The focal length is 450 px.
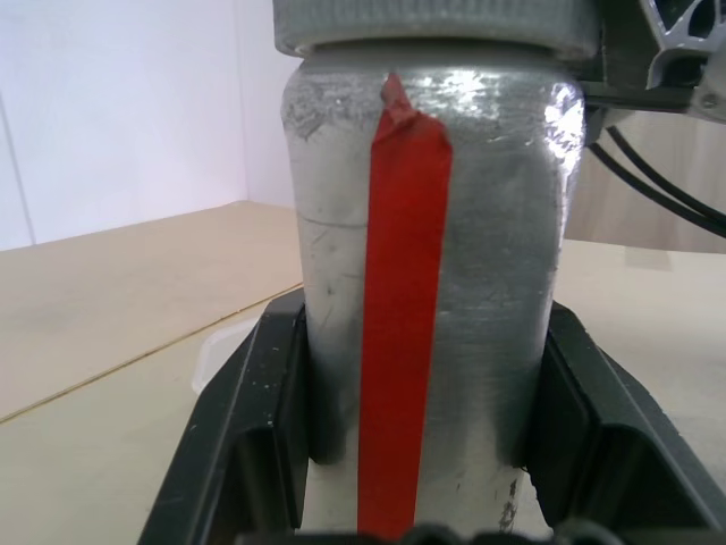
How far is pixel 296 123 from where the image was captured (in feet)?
0.205

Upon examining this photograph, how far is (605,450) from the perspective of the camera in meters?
0.060

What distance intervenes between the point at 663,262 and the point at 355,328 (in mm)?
565

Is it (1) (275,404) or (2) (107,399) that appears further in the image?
(2) (107,399)

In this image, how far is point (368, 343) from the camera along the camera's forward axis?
2.44 inches

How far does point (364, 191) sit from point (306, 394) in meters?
0.036

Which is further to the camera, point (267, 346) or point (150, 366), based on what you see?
point (150, 366)

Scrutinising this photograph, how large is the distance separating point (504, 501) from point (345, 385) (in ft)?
0.119

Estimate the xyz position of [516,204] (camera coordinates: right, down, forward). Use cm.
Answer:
(2.0, -0.9, 5.8)

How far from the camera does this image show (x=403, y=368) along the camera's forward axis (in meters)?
0.063

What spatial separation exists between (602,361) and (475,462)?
2.5 centimetres

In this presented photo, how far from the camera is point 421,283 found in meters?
0.059

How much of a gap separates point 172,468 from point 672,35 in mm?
93

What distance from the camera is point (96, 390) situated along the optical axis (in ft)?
0.904

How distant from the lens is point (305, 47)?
0.063m

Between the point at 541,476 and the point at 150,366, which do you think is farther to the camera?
the point at 150,366

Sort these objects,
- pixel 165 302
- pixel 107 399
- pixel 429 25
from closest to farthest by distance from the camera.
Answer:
pixel 429 25, pixel 107 399, pixel 165 302

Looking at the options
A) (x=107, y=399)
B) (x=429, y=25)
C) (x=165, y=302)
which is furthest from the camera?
(x=165, y=302)

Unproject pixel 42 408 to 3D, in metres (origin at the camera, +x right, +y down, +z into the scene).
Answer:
(-0.185, 0.078, 0.257)

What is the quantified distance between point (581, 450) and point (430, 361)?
0.024m

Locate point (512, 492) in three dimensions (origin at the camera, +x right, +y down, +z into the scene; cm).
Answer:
(2.6, 3.8, 7.8)

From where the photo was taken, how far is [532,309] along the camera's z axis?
64 mm

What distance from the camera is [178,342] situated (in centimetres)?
33.5
